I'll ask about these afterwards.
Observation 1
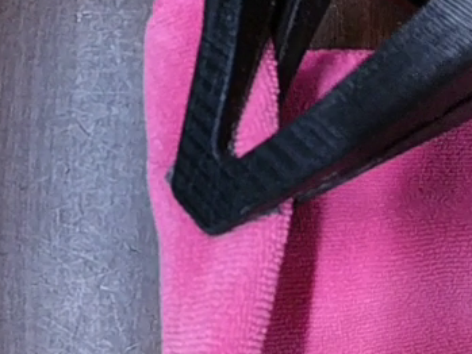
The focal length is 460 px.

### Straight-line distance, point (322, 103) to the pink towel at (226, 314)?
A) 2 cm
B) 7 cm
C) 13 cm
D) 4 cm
D

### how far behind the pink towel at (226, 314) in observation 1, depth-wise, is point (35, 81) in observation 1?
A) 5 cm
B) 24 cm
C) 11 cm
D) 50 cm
A

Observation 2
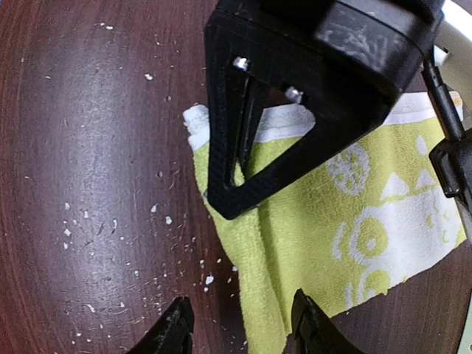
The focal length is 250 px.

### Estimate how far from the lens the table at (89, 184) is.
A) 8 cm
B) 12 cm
B

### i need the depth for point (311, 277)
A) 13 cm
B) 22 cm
A

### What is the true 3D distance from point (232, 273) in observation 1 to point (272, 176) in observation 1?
2 cm.

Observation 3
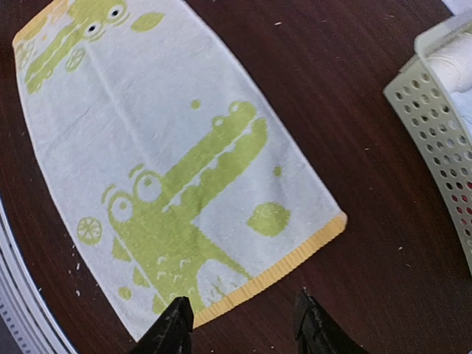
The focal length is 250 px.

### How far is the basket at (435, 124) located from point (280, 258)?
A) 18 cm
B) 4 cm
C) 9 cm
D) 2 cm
A

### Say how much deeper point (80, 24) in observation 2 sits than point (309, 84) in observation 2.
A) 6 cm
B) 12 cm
A

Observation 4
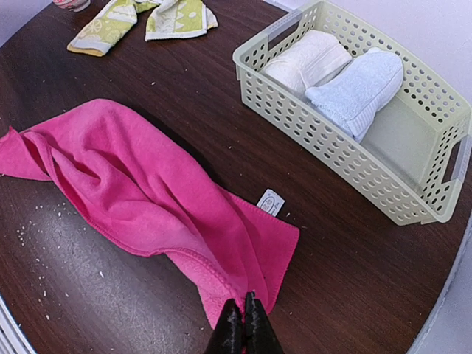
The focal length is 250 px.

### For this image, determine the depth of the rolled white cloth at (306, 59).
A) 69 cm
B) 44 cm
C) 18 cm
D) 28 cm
D

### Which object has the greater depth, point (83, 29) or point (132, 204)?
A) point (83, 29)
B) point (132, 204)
A

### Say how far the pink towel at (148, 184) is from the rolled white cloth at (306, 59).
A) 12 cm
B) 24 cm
B

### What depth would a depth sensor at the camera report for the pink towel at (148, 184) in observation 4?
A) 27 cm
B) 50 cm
A

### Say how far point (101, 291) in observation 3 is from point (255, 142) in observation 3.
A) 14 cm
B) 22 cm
B

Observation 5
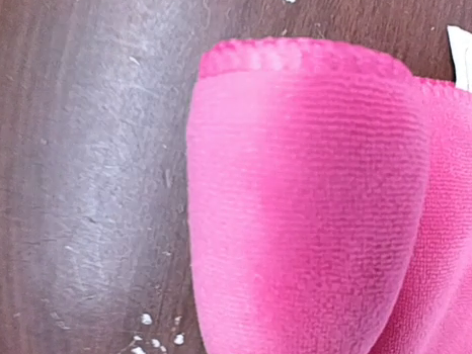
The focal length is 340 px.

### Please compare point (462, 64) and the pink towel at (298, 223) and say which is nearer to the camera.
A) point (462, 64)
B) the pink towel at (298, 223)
B

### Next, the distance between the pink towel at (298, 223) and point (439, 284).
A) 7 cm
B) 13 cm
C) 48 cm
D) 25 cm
A

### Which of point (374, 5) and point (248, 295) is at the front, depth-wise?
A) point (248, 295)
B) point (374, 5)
A

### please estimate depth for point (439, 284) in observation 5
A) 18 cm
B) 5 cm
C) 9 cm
C

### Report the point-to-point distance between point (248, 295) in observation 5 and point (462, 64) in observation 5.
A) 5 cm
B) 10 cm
B

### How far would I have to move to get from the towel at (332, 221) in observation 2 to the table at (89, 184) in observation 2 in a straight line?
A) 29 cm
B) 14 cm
B

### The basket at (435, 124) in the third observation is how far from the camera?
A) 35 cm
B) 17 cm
B

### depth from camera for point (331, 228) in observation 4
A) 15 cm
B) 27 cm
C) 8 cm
B

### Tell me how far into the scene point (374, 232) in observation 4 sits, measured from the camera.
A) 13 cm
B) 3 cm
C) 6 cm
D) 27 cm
D

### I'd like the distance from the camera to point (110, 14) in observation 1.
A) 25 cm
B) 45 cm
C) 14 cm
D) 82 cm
C

